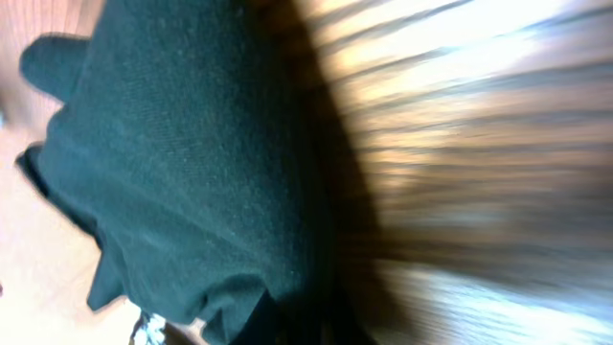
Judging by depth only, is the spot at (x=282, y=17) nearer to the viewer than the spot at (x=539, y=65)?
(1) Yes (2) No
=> (2)
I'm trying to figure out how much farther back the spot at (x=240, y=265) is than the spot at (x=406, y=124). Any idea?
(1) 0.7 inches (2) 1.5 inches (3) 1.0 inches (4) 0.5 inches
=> (2)
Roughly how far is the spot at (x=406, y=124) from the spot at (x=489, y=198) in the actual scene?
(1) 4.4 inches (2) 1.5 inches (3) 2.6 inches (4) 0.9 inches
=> (4)
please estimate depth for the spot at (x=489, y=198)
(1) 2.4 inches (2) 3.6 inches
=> (1)
